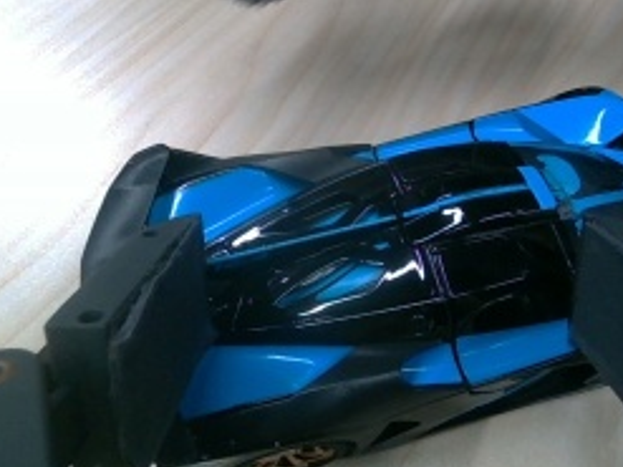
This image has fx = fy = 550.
| farthest of the point at x=372, y=21 and the point at x=203, y=387 | the point at x=372, y=21 |
| extra camera distance the point at x=387, y=51 compared to the point at x=66, y=208 | 3.2 centimeters |
| the point at x=387, y=51 / the point at x=372, y=21 distance | 1.9 centimeters |
| the point at x=66, y=208 to the point at x=488, y=453 straight line | 12.8 centimeters |
| the point at x=203, y=387–the point at x=596, y=46 distance | 17.8 centimeters |
| the point at x=488, y=453-the point at x=276, y=76 closer to camera | the point at x=488, y=453 |
